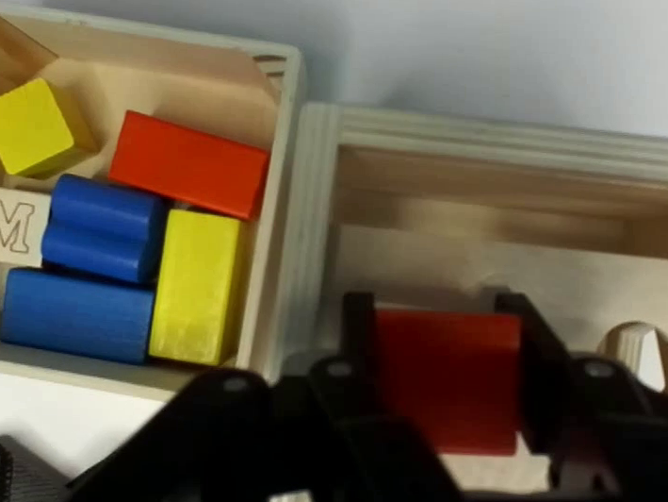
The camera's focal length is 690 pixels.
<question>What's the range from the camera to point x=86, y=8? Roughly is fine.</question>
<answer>Approx. 30 cm</answer>
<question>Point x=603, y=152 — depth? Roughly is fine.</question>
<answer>Approx. 17 cm</answer>
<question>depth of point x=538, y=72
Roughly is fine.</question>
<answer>Approx. 31 cm</answer>
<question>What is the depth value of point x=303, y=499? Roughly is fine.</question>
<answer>Approx. 17 cm</answer>
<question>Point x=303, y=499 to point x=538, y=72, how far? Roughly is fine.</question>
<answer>Approx. 22 cm</answer>
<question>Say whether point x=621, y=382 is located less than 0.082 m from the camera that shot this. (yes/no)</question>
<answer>No</answer>
